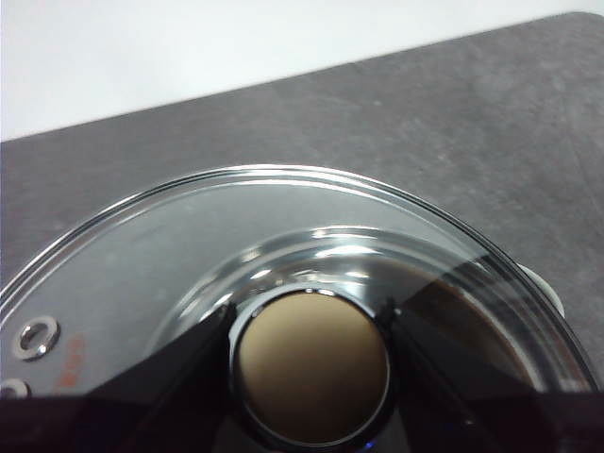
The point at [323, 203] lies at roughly 18.7 cm from the camera.
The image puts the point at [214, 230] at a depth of 18.0 cm.
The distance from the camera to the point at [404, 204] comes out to 18.7 cm.
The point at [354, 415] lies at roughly 9.8 cm from the camera.
